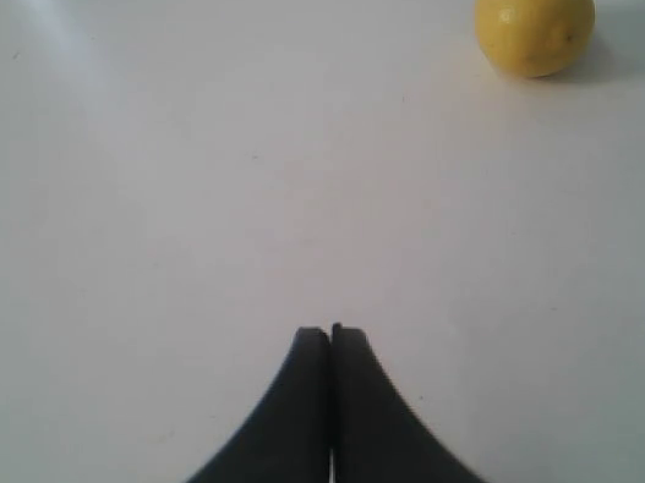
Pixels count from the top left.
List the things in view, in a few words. Yellow round object, pale surface, dark gripper
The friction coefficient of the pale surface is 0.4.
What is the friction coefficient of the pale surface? The friction coefficient of the pale surface is 0.4.
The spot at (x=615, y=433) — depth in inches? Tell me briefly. Looks like 8.1 inches.
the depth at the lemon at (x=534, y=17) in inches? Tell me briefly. Approximately 11.1 inches.
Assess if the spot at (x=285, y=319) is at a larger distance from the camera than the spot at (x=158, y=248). No
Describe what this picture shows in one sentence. A dark gripper points over a mostly empty pale surface, with a rounded yellow object that looks like a lemon partly cut off at the top right.
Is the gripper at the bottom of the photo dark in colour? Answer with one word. Yes
